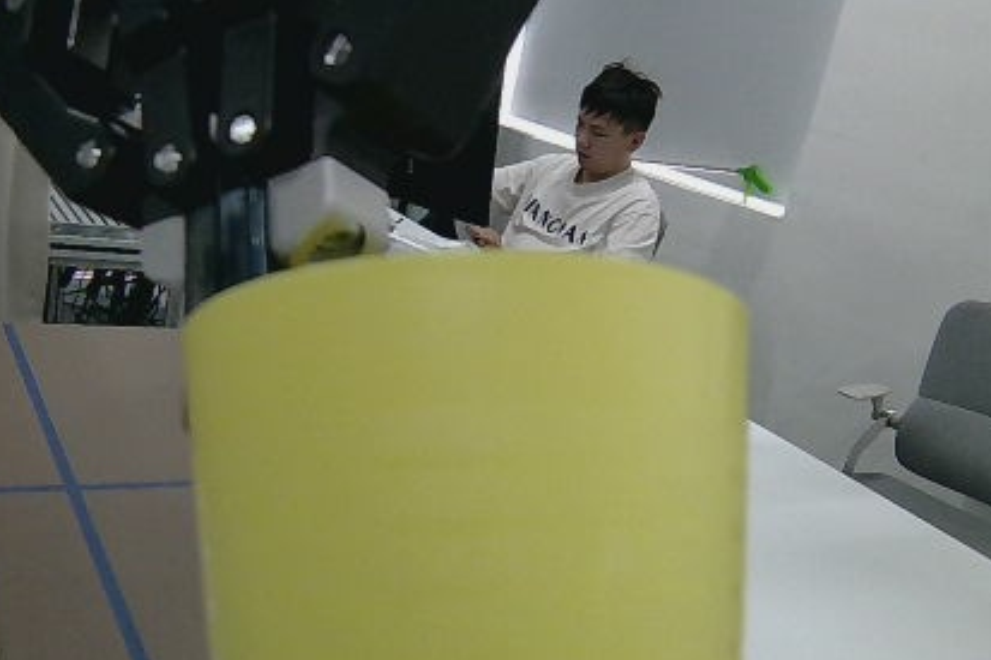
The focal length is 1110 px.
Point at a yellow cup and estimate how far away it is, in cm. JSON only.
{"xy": [466, 462], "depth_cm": 12.7}
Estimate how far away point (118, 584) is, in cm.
74.6
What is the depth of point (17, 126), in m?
0.23
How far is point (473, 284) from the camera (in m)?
0.13
